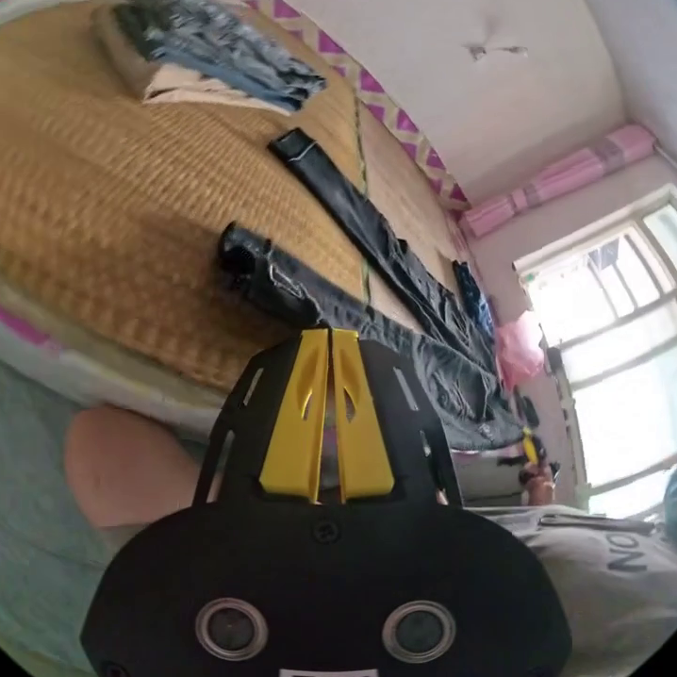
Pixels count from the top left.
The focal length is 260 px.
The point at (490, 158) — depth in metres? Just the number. 2.62
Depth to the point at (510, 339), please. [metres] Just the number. 1.95
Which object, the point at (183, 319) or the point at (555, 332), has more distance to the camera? point at (555, 332)
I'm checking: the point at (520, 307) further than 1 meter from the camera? yes
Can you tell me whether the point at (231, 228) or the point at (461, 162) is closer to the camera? point at (231, 228)
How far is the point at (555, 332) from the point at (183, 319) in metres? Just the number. 3.31
